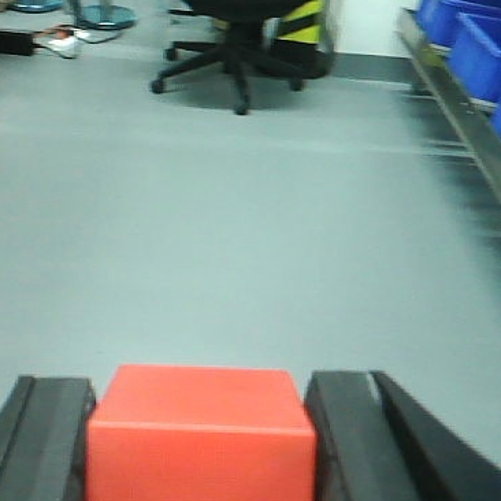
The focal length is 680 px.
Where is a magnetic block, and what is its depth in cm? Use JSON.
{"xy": [200, 452], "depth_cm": 9.9}
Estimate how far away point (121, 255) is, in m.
1.824
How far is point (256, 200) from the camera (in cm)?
207.5
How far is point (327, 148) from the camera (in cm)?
237.8
